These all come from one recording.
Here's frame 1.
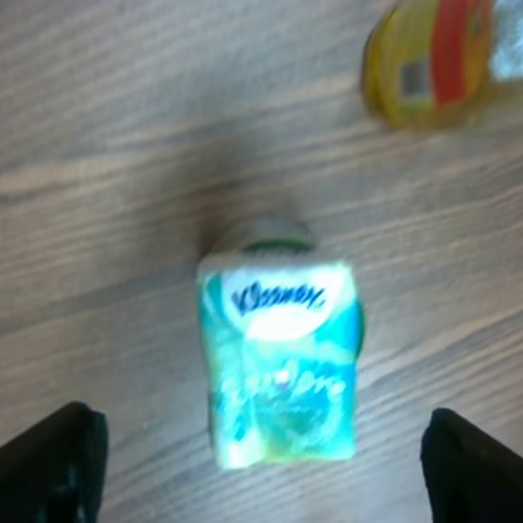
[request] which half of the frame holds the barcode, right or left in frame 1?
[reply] right
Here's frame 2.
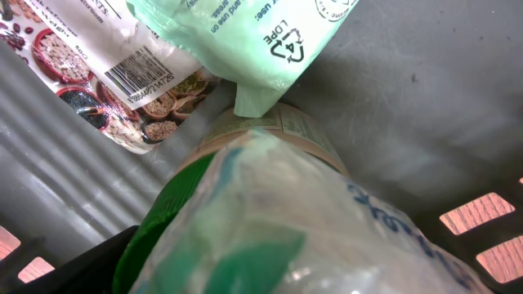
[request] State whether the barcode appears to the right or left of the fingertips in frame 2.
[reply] left
